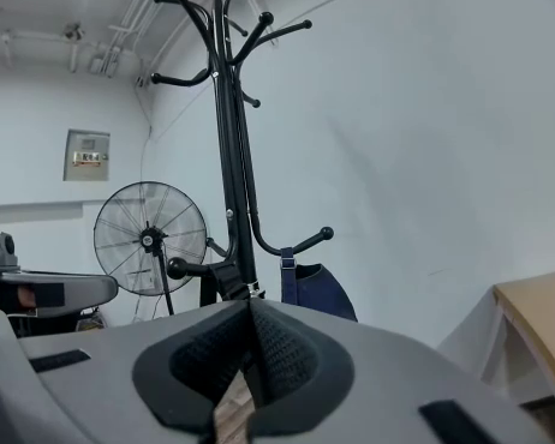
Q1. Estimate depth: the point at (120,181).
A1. Depth: 1565 mm.

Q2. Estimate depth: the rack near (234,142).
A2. Depth: 261 mm.

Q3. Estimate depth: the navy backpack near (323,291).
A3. Depth: 253 mm.

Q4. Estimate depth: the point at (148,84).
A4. Depth: 1732 mm.

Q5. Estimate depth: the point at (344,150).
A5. Depth: 703 mm.

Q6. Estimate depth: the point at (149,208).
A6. Depth: 1094 mm.

